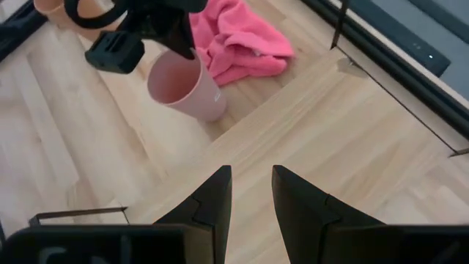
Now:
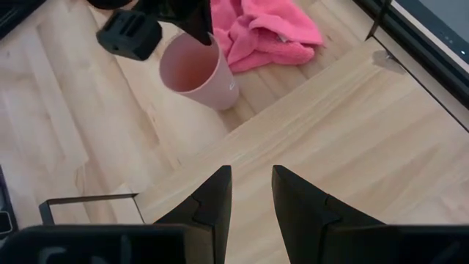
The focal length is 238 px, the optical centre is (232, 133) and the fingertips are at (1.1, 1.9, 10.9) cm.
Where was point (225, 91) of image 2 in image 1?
[210, 102]
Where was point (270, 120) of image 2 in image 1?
[249, 128]
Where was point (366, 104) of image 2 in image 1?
[334, 107]
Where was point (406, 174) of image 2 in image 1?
[375, 169]
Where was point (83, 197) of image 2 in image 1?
[73, 211]
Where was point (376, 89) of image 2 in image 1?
[342, 93]
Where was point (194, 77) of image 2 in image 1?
[179, 89]
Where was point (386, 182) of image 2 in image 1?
[358, 177]
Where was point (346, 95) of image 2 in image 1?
[316, 100]
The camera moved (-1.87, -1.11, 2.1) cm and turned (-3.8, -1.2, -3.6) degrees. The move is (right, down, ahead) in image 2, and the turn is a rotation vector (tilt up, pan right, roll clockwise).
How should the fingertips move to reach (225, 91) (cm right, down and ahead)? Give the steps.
Match in image 1: (210, 102)
Lens distortion: small
Without the rotation = (210, 102) rotated by (3.8, 1.2, 3.6) degrees = (217, 85)
Parallax in x = 217 - 225 = -8 px, too small to triangulate
Estimated depth ≈ 32.1 cm
Right of the camera = (x - centre x) × depth / focal length = (225 - 232) × 32.1 / 238 = -0.9 cm
Down from the camera = (y - centre y) × depth / focal length = (91 - 133) × 32.1 / 238 = -5.7 cm
Offset = (right, down, depth) - fingertips = (-0.9, -5.7, 32.1) - (1.1, 1.9, 10.9) = (-2.0, -7.6, 21.2) cm
Is that point where the fingertips would close? no
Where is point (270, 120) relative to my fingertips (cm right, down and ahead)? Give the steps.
Match in image 1: (249, 128)
Lens distortion: small
Without the rotation = (249, 128) rotated by (3.8, 1.2, 3.6) degrees = (255, 113)
Parallax in x = 255 - 270 = -15 px
Pixels from centre = 255 - 232 = 23 px
Depth = (focal length × move right - pixels from centre × move ahead) / parallax = (238 × (-1.87) - 23 × 2.1) / (-15) = (-445.06 - 48.3) / (-15) = -493.36 / (-15) = 32.9 cm
Right of the camera = (x - centre x) × depth / focal length = (270 - 232) × 32.9 / 238 = 5.3 cm
Down from the camera = (y - centre y) × depth / focal length = (120 - 133) × 32.9 / 238 = -1.8 cm
Offset = (right, down, depth) - fingertips = (5.3, -1.8, 32.9) - (1.1, 1.9, 10.9) = (4.2, -3.7, 22.0) cm
Is that point where the fingertips would close? no
